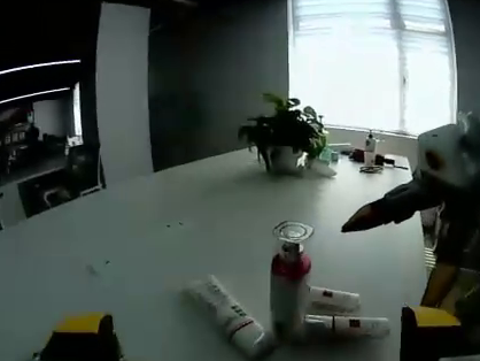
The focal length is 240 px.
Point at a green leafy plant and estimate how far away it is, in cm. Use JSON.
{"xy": [293, 127], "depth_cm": 100.7}
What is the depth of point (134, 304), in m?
0.339
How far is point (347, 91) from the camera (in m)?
2.189
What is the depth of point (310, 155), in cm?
109.8
